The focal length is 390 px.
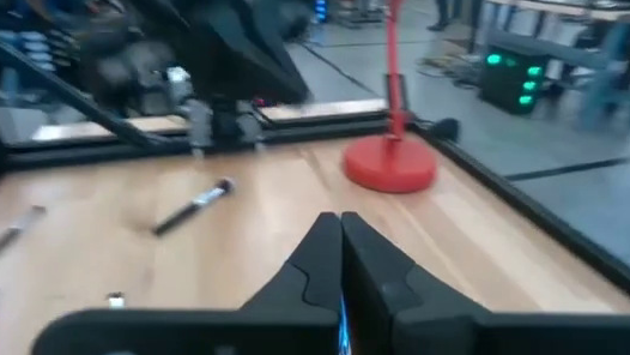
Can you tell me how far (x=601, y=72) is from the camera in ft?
9.609

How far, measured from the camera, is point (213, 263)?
1.479 feet

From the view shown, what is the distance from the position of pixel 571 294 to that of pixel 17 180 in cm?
77.2

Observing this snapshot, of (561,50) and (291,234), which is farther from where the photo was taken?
(561,50)

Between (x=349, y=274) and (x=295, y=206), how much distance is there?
476 millimetres

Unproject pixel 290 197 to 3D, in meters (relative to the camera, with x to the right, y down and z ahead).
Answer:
(-0.037, 0.029, 0.581)

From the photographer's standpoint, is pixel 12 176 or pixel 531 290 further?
pixel 12 176

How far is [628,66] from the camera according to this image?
302.4 cm

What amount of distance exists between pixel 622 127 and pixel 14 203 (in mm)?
4081

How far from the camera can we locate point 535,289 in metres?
0.442

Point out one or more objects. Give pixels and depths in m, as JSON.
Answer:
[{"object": "brush", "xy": [193, 206], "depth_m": 0.544}]

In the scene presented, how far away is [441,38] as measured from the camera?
4505mm

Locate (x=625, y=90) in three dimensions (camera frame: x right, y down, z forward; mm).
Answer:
(2447, -684, 3113)

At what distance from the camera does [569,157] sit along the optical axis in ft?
9.126

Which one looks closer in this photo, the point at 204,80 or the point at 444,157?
the point at 204,80

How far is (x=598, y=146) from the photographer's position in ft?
9.690

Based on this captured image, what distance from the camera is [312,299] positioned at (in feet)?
0.202

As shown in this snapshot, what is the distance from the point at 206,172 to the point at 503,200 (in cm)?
46.8
